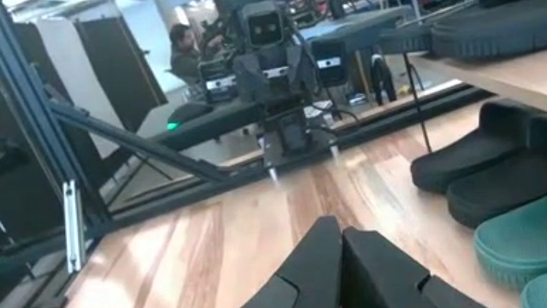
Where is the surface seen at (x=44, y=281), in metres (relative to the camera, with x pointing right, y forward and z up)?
(-0.344, 0.705, -0.193)

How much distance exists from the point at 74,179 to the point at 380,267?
30.54 inches

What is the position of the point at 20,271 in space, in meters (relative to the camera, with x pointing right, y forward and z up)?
(-0.438, 0.813, -0.205)

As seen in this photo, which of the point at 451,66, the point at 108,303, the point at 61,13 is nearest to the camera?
the point at 451,66

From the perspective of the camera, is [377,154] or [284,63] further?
[377,154]

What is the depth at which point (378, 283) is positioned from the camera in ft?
0.232

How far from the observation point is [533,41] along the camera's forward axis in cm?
34.6

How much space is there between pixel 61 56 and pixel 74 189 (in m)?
3.666

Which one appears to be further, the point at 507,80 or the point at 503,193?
the point at 503,193

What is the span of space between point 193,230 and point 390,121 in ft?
1.197

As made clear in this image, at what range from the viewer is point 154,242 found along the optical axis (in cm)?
68.4

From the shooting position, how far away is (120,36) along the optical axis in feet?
15.487

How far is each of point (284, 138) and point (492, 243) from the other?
446mm

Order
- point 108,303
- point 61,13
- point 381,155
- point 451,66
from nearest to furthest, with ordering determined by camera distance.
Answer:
point 451,66, point 108,303, point 381,155, point 61,13

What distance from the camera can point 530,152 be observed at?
1.494 feet

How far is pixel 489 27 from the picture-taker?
1.164 ft

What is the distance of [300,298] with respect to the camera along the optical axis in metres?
0.066

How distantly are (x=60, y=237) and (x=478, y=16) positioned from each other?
747 mm

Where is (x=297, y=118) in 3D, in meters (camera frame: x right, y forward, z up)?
(0.040, 0.757, 0.058)

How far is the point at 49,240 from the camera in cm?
82.9

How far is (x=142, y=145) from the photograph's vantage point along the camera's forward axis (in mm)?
777

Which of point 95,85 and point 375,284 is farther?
point 95,85

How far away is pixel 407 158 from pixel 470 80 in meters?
0.281
